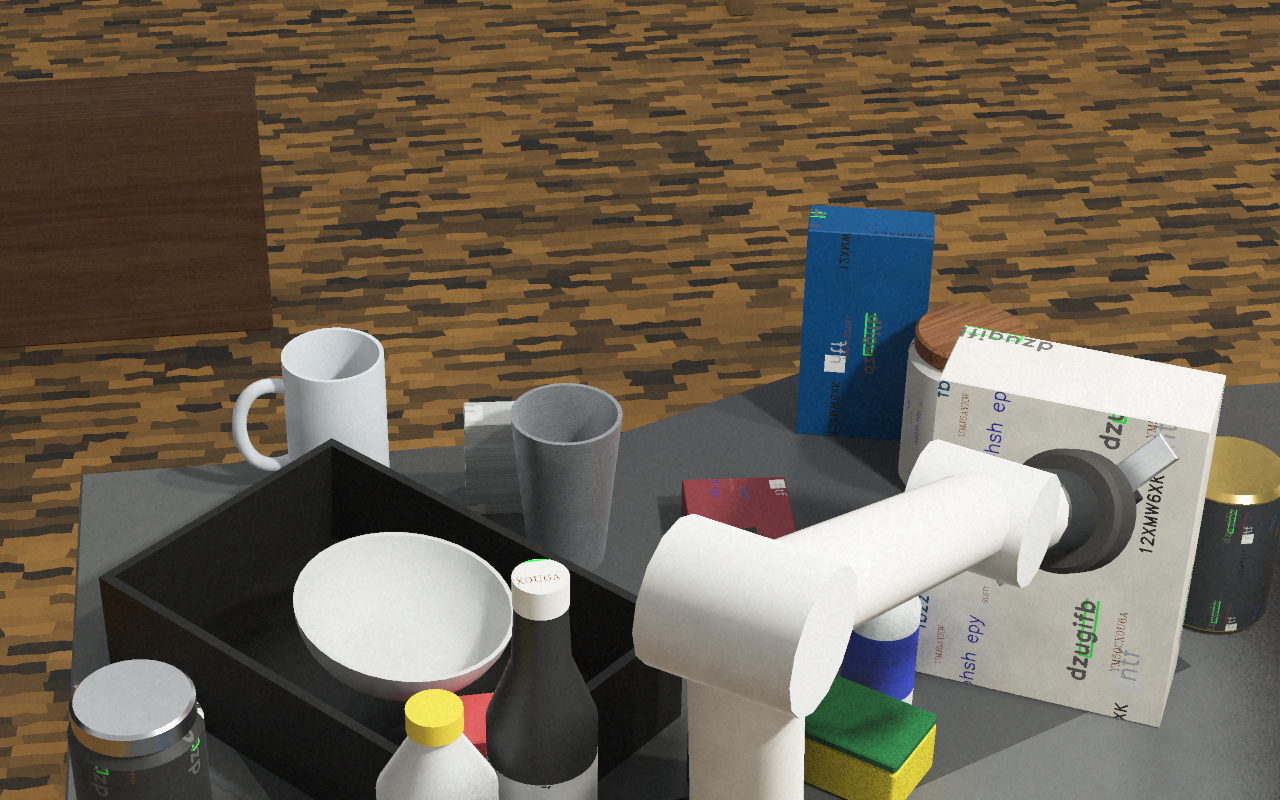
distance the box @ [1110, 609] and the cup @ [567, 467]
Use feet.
1 foot.
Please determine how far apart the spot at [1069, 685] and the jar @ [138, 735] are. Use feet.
2 feet.
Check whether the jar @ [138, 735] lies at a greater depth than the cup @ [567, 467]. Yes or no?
No.
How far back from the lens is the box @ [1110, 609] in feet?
5 feet.
